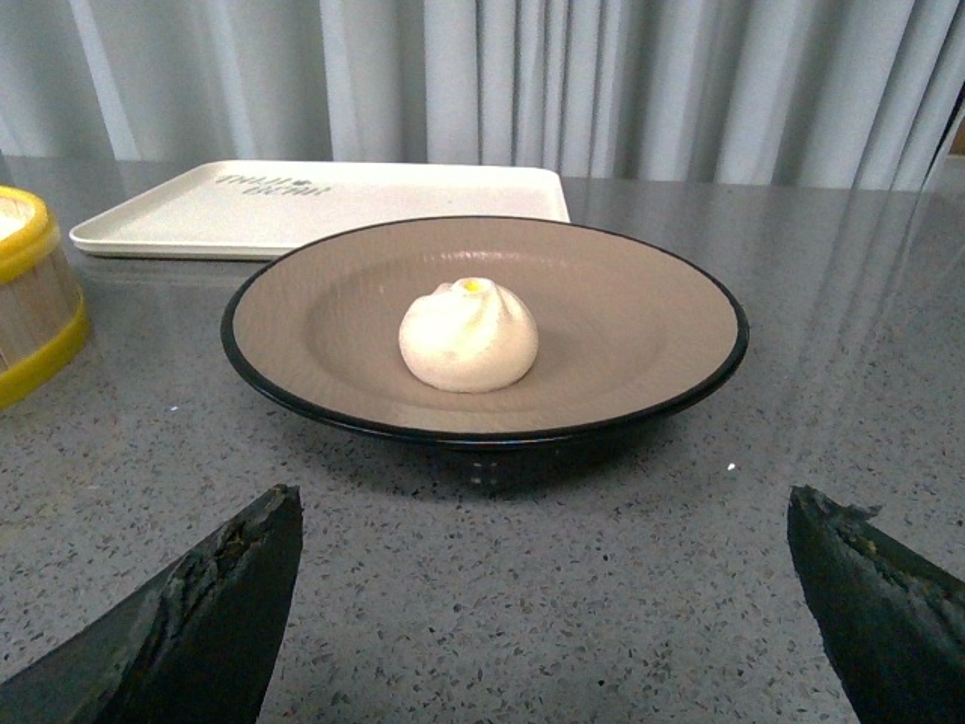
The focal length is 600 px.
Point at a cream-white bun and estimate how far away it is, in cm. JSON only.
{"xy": [468, 335], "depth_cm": 23.1}
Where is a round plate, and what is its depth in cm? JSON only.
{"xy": [641, 332], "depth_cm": 27.8}
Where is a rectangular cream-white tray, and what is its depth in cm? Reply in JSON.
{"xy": [226, 210], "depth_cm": 54.5}
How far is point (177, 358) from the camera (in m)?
0.314
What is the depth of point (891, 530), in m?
0.215
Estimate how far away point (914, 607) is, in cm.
7.3
